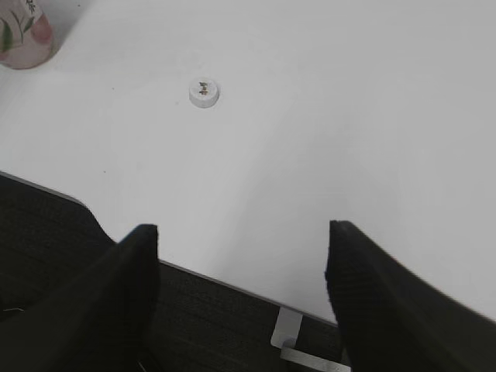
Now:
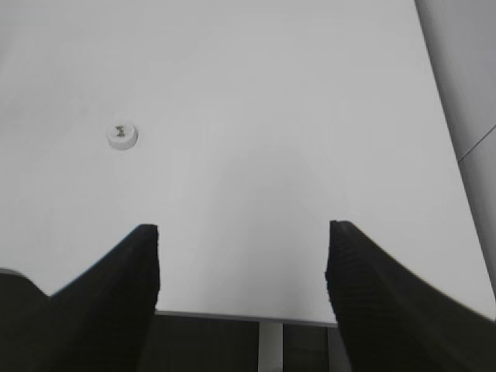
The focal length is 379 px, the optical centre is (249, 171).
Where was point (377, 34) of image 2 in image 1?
out of view
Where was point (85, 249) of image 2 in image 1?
[148, 199]
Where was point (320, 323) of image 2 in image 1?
hidden
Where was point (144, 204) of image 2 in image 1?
[211, 168]
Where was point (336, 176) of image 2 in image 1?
[415, 186]
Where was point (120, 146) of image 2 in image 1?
[199, 104]
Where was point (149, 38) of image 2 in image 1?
out of view
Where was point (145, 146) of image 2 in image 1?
[224, 108]
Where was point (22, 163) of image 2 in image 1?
[106, 100]
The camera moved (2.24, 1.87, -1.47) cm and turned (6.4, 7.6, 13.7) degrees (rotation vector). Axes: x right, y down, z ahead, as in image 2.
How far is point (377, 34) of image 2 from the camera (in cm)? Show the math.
Match in image 1: out of view, so can't triangulate
Depth by eye ≈ 51.8 cm
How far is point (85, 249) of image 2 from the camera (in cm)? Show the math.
Match in image 1: (148, 199)
Lens distortion: small
With the camera's turn undone = (148, 199) rotated by (-6.4, -7.6, -13.7) degrees = (105, 275)
Parallax in y = 275 - 249 = 26 px
Pixels from centre = 275 - 171 = 104 px
Depth = (focal length * move down - pixels from centre * move ahead) / parallax = (379 * 1.87 - 104 * (-1.47)) / 26 = (708.73 - (-152.88)) / 26 = 861.61 / 26 = 33.1 cm
